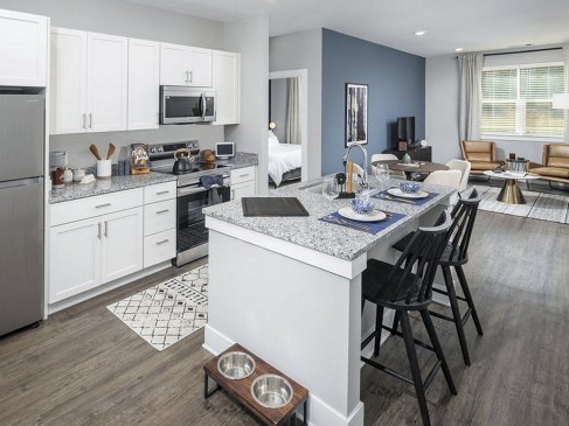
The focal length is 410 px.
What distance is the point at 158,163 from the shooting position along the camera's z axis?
4.38 meters

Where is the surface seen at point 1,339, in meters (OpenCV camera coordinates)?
(-1.87, 0.83, 2.74)

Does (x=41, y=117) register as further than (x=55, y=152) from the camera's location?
No

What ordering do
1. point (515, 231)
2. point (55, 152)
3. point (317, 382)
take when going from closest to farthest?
point (317, 382) < point (55, 152) < point (515, 231)

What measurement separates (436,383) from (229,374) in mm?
1150

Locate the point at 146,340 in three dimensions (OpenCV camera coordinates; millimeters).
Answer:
(-918, 846, 2759)

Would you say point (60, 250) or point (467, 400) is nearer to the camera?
point (467, 400)

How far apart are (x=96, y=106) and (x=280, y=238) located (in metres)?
2.38

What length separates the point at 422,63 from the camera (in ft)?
29.7

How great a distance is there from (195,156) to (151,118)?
0.83 meters

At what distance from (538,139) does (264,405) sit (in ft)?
27.9

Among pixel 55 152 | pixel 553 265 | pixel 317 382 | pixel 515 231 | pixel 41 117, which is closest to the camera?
pixel 317 382

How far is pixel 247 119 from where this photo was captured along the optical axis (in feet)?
16.1

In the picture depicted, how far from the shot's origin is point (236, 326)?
2.41 metres

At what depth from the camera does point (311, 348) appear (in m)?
2.00

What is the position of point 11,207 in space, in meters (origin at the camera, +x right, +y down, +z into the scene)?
(-1.75, -0.04, 2.63)

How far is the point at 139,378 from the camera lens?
2364 mm

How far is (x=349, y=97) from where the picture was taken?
631cm

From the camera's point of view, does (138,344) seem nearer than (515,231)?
Yes

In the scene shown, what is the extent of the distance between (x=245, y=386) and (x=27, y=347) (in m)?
1.59

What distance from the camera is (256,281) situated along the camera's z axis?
2.23m

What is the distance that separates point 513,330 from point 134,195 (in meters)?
3.09

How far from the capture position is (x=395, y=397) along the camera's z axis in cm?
221
